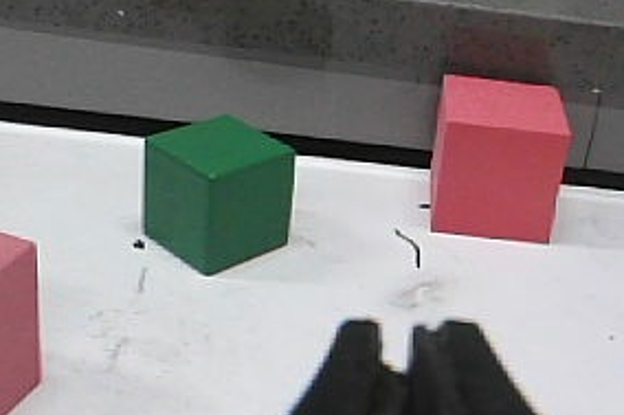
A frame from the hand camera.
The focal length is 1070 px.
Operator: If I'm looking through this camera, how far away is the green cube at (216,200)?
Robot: 451 millimeters
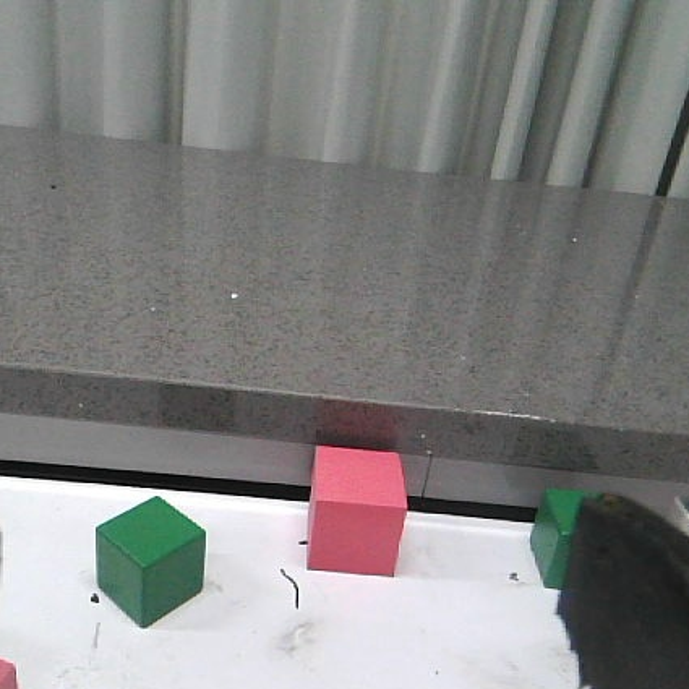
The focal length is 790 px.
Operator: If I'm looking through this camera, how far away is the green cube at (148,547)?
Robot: 467 millimeters
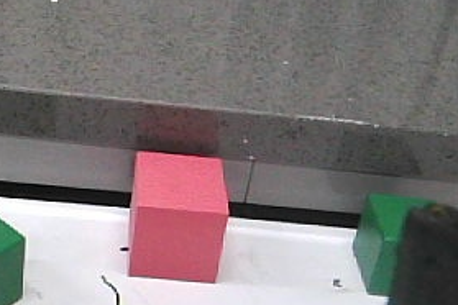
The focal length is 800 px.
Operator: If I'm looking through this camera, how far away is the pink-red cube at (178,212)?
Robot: 505 millimeters
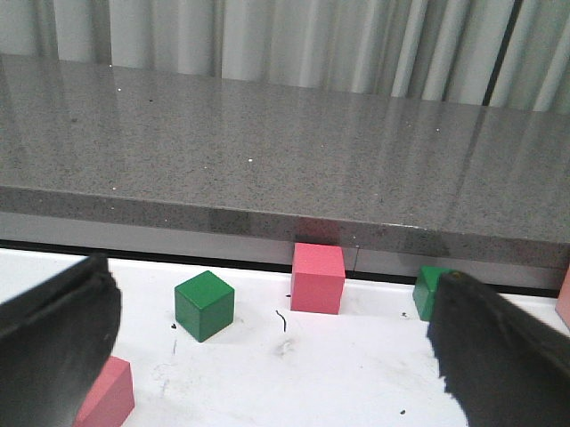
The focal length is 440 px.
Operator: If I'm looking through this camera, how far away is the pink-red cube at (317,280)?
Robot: 508 millimeters
